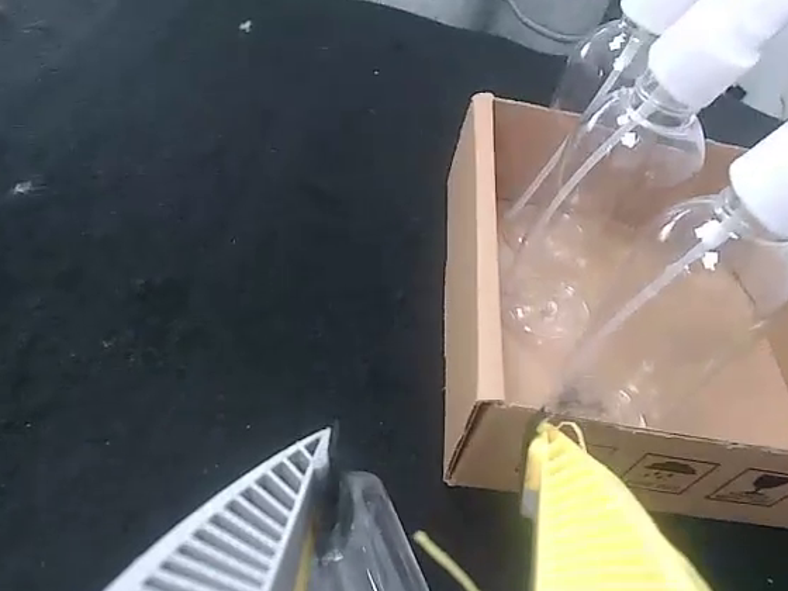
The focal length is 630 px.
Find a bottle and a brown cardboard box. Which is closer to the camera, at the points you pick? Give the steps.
Bottle: pixel (709, 272), depth ~ 16.5 cm
Brown cardboard box: pixel (766, 448), depth ~ 18.6 cm
Depths: 16.5 < 18.6
Answer: bottle
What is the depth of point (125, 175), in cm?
29.0
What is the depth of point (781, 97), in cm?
113.3
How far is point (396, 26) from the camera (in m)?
0.418
